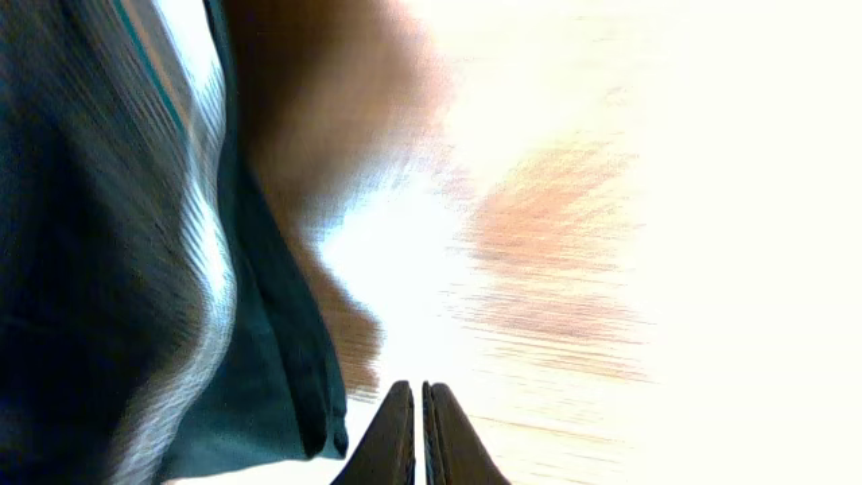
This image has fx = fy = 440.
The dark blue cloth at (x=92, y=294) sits 134 mm from the camera.
